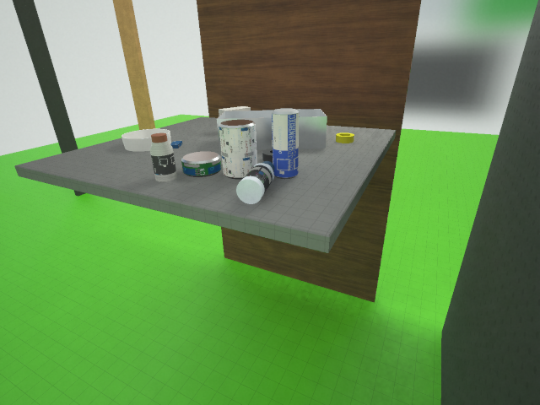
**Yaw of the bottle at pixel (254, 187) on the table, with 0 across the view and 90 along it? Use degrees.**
76

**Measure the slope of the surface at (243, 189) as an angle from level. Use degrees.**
90

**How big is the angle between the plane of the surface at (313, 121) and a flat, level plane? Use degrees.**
90

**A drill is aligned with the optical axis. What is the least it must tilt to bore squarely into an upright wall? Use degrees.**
25

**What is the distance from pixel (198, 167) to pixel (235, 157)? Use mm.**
87

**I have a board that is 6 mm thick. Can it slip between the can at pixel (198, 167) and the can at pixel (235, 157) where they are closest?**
Yes.

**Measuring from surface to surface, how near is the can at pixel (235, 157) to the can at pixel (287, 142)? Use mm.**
35

